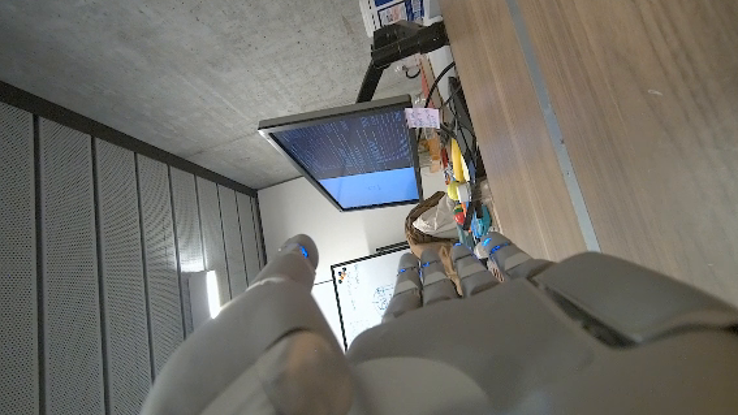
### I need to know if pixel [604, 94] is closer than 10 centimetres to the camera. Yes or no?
no

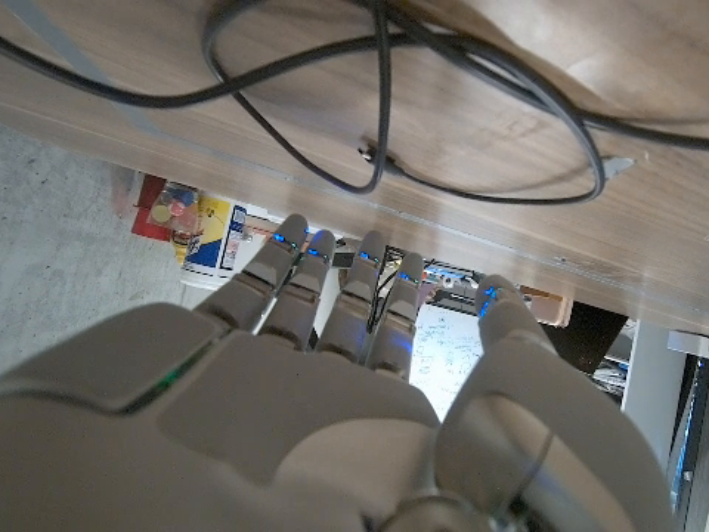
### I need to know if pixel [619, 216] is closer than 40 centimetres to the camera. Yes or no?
yes

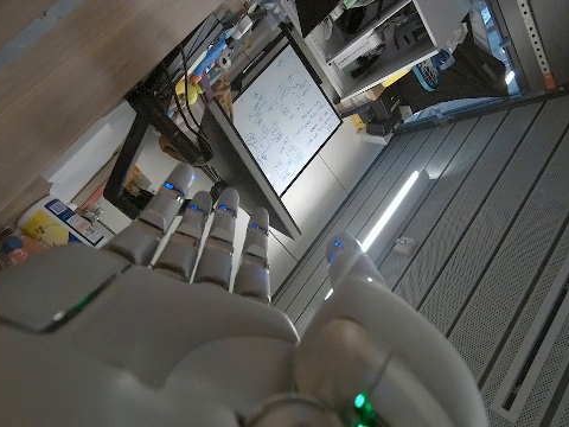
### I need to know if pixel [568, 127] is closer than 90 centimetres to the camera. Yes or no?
no

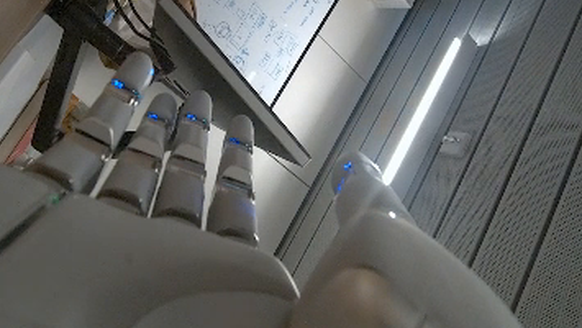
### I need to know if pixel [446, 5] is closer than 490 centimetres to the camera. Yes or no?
yes

